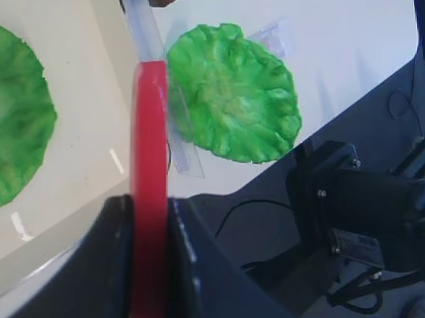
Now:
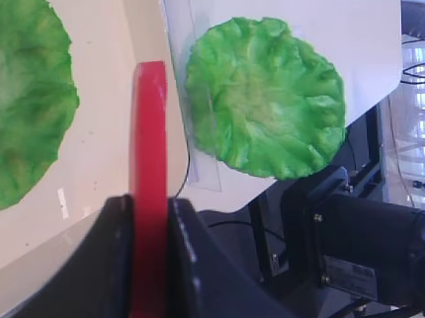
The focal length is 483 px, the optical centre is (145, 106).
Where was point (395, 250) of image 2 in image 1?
[393, 220]
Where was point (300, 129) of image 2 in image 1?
[266, 119]
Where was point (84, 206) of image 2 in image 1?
[78, 199]
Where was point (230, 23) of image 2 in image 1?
[197, 30]
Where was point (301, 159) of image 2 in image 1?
[271, 144]
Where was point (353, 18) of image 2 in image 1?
out of view
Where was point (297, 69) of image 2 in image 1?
[255, 66]
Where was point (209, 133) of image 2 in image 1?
[189, 127]
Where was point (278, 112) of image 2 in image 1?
[245, 104]
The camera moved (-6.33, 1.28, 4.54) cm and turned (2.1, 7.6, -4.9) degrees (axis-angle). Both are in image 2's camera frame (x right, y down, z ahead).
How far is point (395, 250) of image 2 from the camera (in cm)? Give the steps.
Same point in image 1: (393, 220)
Lens distortion: small
Without the rotation = (393, 220) rotated by (-2.1, -7.6, 4.9) degrees = (308, 249)
Disparity in x = 308 - 395 = -87 px
Pixels from centre = 308 - 145 = 163 px
Depth = (focal length * move right - pixels from centre * move ahead) / disparity = (483 * (-6.33) - 163 * 4.54) / (-87) = (-3057.39 - 740.02) / (-87) = -3797.41 / (-87) = 43.6 cm
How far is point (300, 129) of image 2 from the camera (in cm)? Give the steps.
Same point in image 1: (266, 119)
Lens distortion: small
Without the rotation = (266, 119) rotated by (-2.1, -7.6, 4.9) degrees = (198, 144)
Disparity in x = 198 - 300 = -102 px
Pixels from centre = 198 - 145 = 53 px
Depth = (focal length * move right - pixels from centre * move ahead) / disparity = (483 * (-6.33) - 53 * 4.54) / (-102) = (-3057.39 - 240.62) / (-102) = -3298.01 / (-102) = 32.3 cm
